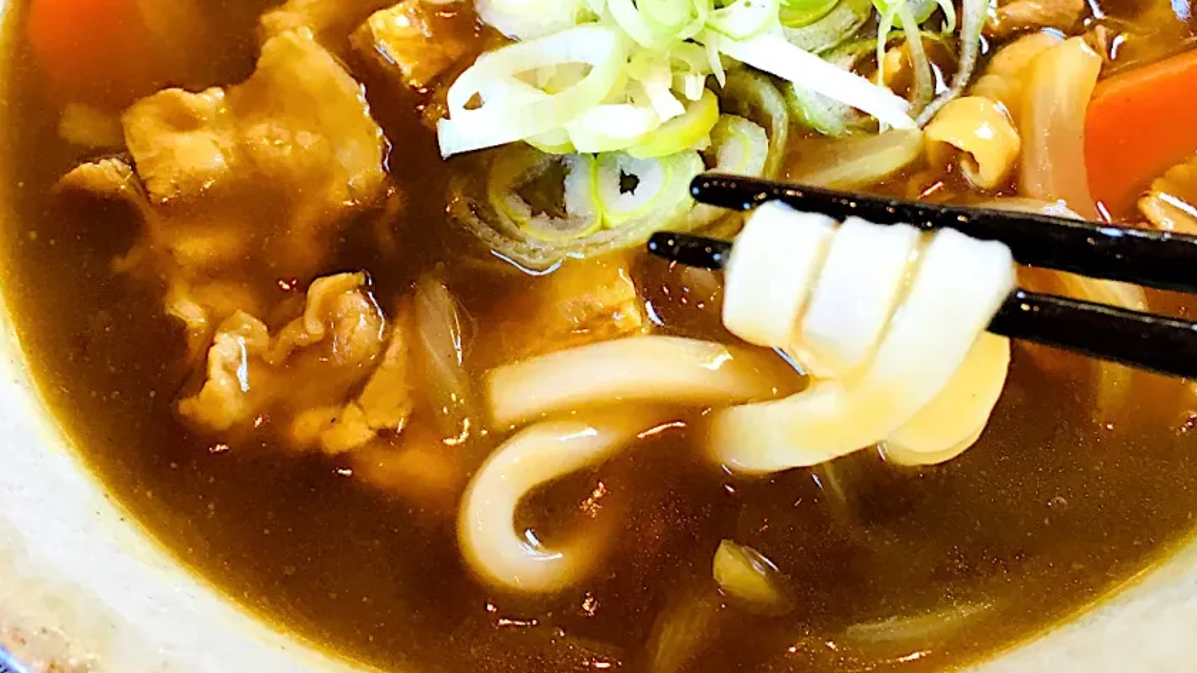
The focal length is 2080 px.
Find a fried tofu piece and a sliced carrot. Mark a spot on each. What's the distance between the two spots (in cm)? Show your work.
Fried tofu piece: pixel (416, 42), depth ≈ 31.1 cm
Sliced carrot: pixel (87, 20), depth ≈ 31.2 cm
Gap in the image plane ≈ 5.0 cm
Depth gap = 31.2 - 31.1 = 0.1 cm
Total distance = √(gap in the image plane² + depth gap²) = √(5.0² + 0.1²) = 5.0 cm
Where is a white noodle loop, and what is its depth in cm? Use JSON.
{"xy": [874, 345], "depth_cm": 25.7}
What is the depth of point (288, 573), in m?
0.266
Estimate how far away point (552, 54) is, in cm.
29.7
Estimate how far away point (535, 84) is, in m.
0.297
